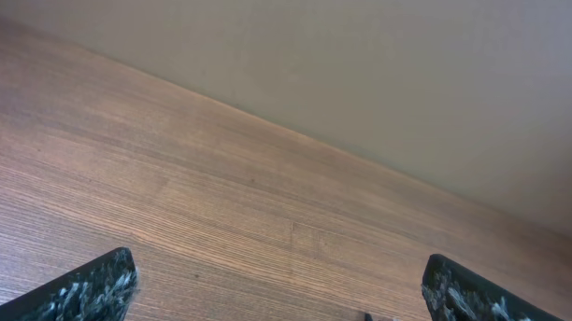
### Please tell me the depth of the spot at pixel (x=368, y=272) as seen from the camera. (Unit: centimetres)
around 37.2 cm

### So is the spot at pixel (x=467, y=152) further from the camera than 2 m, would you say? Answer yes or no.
no

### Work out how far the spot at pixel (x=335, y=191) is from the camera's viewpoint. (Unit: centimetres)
around 49.7 cm

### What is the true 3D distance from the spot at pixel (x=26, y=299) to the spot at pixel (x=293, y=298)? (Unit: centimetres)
around 26.8 cm

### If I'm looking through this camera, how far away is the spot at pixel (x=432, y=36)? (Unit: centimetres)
around 54.6 cm

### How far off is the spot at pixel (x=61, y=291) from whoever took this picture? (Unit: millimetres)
around 64 mm

